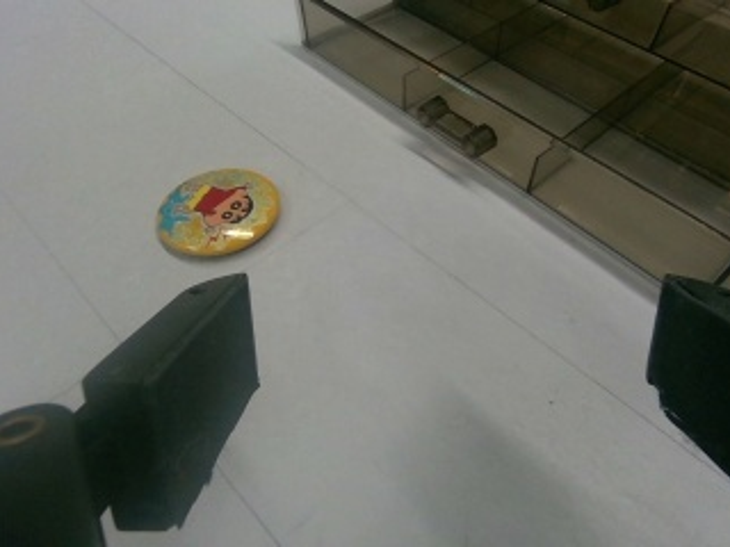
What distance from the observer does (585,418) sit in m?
0.14

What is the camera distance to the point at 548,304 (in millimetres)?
162

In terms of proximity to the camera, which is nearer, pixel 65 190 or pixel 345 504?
pixel 345 504

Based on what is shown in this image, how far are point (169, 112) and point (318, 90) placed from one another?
0.221 feet

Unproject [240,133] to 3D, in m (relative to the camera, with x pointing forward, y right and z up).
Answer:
(0.219, -0.053, 0.061)

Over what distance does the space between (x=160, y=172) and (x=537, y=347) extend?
15.9 centimetres

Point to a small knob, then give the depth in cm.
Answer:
(455, 126), 19.3 cm

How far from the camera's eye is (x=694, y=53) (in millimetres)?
179

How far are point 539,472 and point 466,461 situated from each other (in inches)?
0.78

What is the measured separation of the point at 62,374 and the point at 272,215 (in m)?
0.08

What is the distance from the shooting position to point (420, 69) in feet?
0.65

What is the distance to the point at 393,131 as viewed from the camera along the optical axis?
218 millimetres

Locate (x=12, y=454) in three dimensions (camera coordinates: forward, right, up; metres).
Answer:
(0.058, -0.039, -0.020)

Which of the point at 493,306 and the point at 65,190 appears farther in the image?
the point at 65,190

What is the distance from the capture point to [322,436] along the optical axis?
0.456 feet

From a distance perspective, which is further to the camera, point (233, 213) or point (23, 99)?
point (23, 99)

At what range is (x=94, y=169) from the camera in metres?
0.21

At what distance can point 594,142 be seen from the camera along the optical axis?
0.685 feet

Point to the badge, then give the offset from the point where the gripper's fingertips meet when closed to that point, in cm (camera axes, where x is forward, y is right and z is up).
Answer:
(220,210), offset (7.1, -7.0, 2.9)
